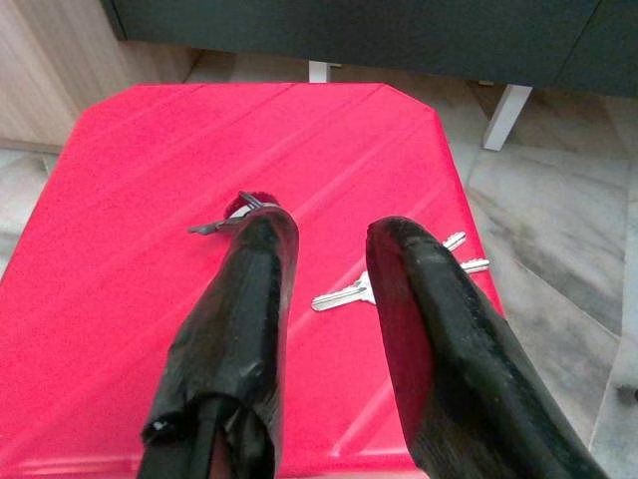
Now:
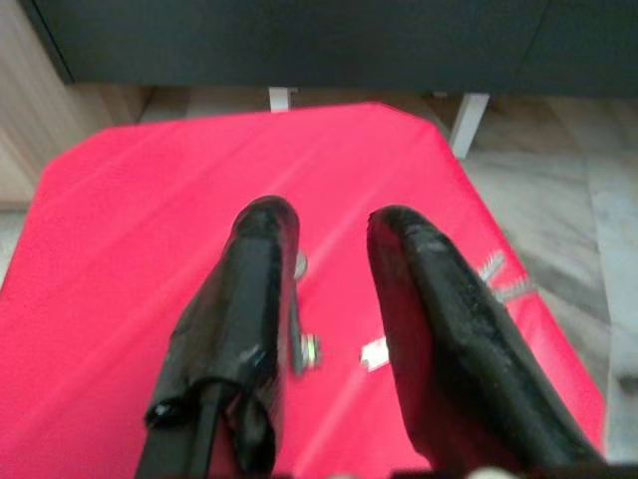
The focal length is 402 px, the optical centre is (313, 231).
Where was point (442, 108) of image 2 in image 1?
[485, 96]
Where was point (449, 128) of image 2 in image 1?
[488, 117]
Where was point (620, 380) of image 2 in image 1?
[618, 389]
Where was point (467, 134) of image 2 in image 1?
[504, 125]
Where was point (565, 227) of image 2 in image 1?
[593, 231]
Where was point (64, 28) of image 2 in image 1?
out of view
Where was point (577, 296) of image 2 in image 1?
[591, 302]
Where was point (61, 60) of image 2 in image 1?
[117, 18]
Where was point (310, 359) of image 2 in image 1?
hidden
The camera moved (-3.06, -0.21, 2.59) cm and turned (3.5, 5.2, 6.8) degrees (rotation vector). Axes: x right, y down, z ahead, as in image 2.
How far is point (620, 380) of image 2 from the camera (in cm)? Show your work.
Same point in image 1: (618, 389)
Lens distortion: small
With the camera's turn undone = (618, 389) rotated by (-3.5, -5.2, -6.8) degrees = (587, 373)
Shift in x = 587 - 620 = -33 px
Pixels from centre = 587 - 313 = 274 px
Depth = (focal length * move right - pixels from centre * move ahead) / shift = (402 * (-3.06) - 274 * 2.59) / (-33) = (-1230.12 - 709.66) / (-33) = -1939.78 / (-33) = 58.8 cm
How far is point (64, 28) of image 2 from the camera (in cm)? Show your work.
Same point in image 1: out of view, so can't triangulate
Depth by eye ~ 62.4 cm
